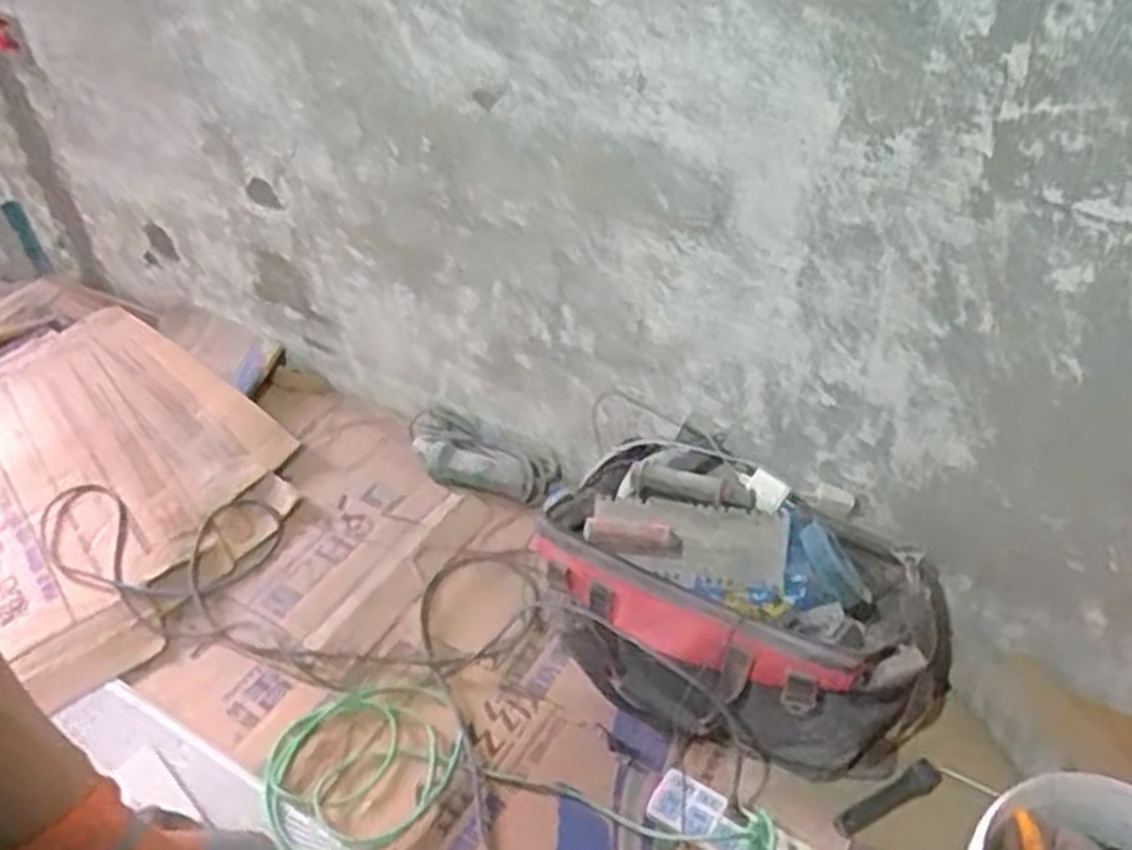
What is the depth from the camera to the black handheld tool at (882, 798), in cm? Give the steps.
Edges: (840, 834), (936, 768)
Actual span parallel to the image plane ≈ 15.9 cm
Span in the image = √((936 - 840)² + (834 - 768)²) = 116 px
Focal length ≈ 950 px
Distance from the camera = focal length · actual span / span in the image = 950 · 15.9 / 116 = 130.2 cm
